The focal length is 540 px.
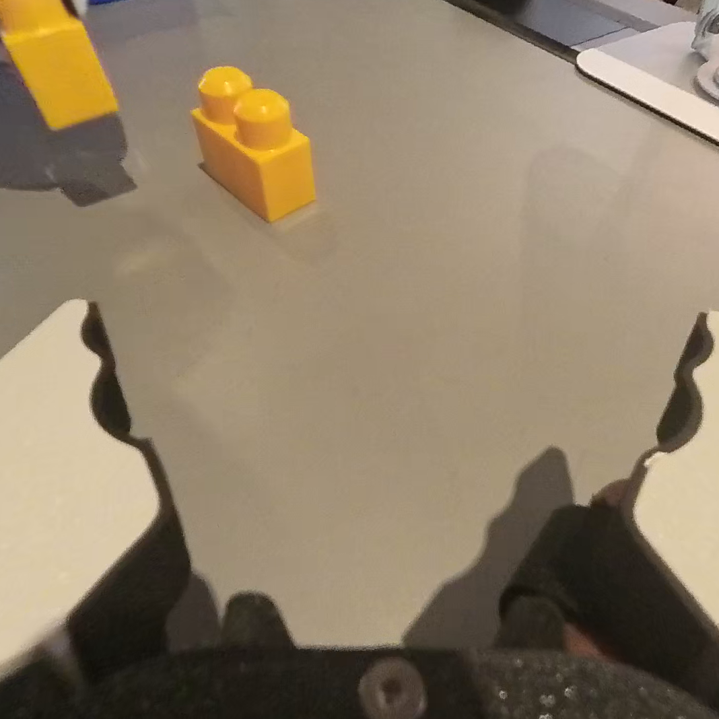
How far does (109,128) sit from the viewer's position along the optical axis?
1.140ft

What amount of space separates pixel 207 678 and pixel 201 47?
47.1cm

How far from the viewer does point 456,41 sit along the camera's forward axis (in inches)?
16.71

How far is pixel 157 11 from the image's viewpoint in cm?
46.6

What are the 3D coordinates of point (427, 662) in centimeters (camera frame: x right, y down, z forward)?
(0.7, 2.9, 5.4)

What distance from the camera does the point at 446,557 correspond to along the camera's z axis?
0.18 m

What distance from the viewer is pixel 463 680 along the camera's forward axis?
0.171ft

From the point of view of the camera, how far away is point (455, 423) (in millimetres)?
210

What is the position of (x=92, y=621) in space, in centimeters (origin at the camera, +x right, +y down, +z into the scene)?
(-2.9, 2.8, 6.4)

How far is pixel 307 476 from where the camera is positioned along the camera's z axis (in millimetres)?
200

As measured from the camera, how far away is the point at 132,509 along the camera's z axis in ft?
0.24

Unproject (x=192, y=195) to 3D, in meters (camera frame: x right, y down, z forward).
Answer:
(-0.091, -0.093, 0.303)

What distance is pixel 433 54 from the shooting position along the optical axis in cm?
40.9
